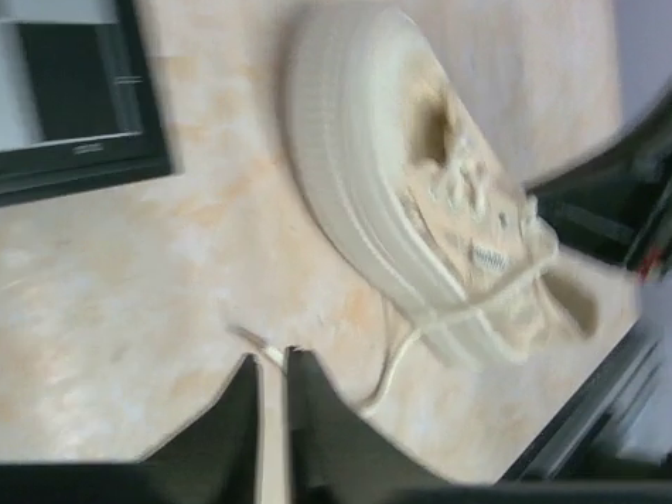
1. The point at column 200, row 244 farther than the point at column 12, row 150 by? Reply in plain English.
The point at column 200, row 244 sits 8.0 cm further back.
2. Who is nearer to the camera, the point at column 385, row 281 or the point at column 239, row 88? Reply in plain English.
The closer one is the point at column 239, row 88.
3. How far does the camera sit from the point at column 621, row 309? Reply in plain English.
Looks like 74.4 cm.
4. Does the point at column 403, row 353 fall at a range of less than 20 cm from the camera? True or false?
False.
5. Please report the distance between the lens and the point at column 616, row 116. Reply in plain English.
I'd estimate 73.4 cm.
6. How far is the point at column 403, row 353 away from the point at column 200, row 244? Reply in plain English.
Somewhere around 16.6 cm.
